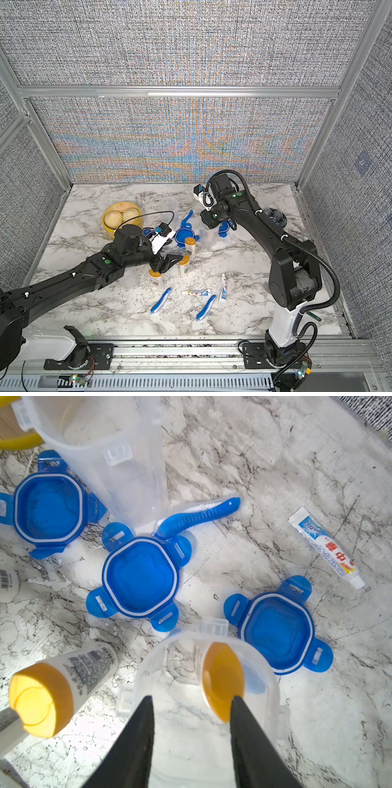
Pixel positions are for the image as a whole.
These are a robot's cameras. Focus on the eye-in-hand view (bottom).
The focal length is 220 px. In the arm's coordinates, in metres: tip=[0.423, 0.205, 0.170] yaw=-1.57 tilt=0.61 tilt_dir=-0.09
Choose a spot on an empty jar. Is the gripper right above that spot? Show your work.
Empty jar: at (118, 447)
Going straight down, the gripper lands at: (186, 654)
Gap right in the image ≈ -0.044 m
Gap up in the image ≈ 0.127 m
Image right, in the arm's axes = (cos(yaw), sin(yaw)) = (cos(-1.57), sin(-1.57)) = (0.001, -1.000)
Image up, in the arm's axes = (-sin(yaw), cos(yaw)) = (1.000, 0.001)
Move = gap right * image right + gap up * image up = -0.044 * (0.001, -1.000) + 0.127 * (1.000, 0.001) = (0.127, 0.044) m
Goal = tip + move = (0.423, 0.205) + (0.127, 0.044) = (0.550, 0.249) m
Length of the move = sqrt(0.127^2 + 0.044^2) = 0.134 m
Lined up (within 0.02 m)? 0.134 >= 0.02, so no
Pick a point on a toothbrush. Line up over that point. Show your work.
Toothbrush: at (200, 512)
Going straight down, the gripper lands at: (186, 654)
Gap right in the image ≈ 0.014 m
Gap up in the image ≈ 0.151 m
Image right, in the arm's axes = (cos(yaw), sin(yaw)) = (cos(-1.57), sin(-1.57)) = (0.001, -1.000)
Image up, in the arm's axes = (-sin(yaw), cos(yaw)) = (1.000, 0.001)
Move = gap right * image right + gap up * image up = 0.014 * (0.001, -1.000) + 0.151 * (1.000, 0.001) = (0.151, -0.014) m
Goal = tip + move = (0.423, 0.205) + (0.151, -0.014) = (0.574, 0.191) m
Length of the move = sqrt(0.151^2 + (-0.014)^2) = 0.152 m
Lined up before moving (within 0.02 m)? 0.152 >= 0.02, so no
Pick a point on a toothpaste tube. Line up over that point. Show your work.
Toothpaste tube: at (326, 548)
Going straight down, the gripper lands at: (186, 654)
Gap right in the image ≈ 0.165 m
Gap up in the image ≈ 0.116 m
Image right, in the arm's axes = (cos(yaw), sin(yaw)) = (cos(-1.57), sin(-1.57)) = (0.001, -1.000)
Image up, in the arm's axes = (-sin(yaw), cos(yaw)) = (1.000, 0.001)
Move = gap right * image right + gap up * image up = 0.165 * (0.001, -1.000) + 0.116 * (1.000, 0.001) = (0.116, -0.165) m
Goal = tip + move = (0.423, 0.205) + (0.116, -0.165) = (0.539, 0.040) m
Length of the move = sqrt(0.116^2 + (-0.165)^2) = 0.202 m
Lined up before moving (within 0.02 m)? 0.202 >= 0.02, so no
